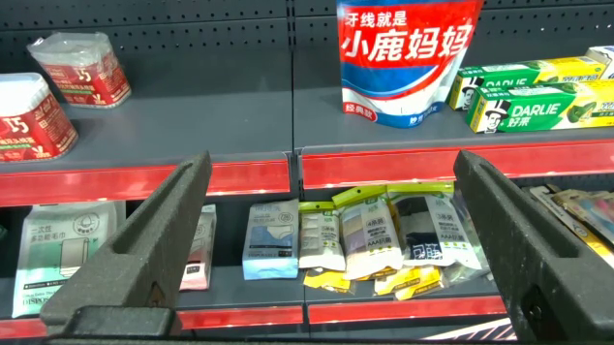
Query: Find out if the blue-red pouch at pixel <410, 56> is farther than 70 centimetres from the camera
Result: Nope
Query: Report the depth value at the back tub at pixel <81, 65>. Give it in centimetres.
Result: It's 41.1 centimetres away.
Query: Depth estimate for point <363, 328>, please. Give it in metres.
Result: Estimated at 0.722 metres.
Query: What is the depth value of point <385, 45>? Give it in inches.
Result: Roughly 13.0 inches from the viewpoint.
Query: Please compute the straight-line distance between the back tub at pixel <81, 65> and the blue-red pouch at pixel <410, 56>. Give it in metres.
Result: Just about 0.397 metres.
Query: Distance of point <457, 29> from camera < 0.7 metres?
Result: Yep
